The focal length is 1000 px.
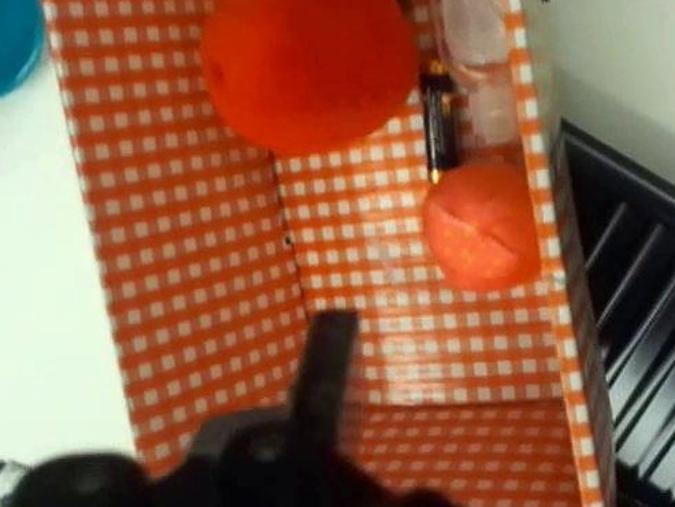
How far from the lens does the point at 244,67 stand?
362 mm

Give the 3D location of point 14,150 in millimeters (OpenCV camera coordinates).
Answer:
(-176, -57, 571)

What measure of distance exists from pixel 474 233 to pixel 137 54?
0.15m

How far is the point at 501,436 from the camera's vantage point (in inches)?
16.07

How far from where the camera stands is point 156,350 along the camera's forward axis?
0.41 metres

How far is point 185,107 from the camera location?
418 millimetres

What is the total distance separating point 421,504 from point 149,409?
31.7cm

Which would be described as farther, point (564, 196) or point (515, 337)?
point (515, 337)

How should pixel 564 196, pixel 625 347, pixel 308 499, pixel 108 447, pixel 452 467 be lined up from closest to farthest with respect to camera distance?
pixel 308 499
pixel 564 196
pixel 452 467
pixel 625 347
pixel 108 447

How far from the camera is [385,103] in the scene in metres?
0.39

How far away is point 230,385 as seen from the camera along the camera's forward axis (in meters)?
0.44

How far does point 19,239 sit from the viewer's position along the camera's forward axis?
0.59 meters

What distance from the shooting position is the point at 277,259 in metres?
0.46

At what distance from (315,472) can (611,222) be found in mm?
330

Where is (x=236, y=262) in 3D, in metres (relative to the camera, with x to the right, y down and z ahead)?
(-0.043, 0.004, 0.442)

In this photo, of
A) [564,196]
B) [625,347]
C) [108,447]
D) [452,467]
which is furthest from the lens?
[108,447]

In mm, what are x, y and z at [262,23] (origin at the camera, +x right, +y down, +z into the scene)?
(-26, -81, 357)

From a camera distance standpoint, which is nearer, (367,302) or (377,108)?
(377,108)

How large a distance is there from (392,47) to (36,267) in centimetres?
29.0

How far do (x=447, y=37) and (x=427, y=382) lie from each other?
15.5cm

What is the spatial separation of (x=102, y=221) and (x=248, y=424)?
27.7 cm

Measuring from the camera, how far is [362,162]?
44.5 centimetres

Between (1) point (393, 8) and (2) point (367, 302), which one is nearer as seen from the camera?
(1) point (393, 8)
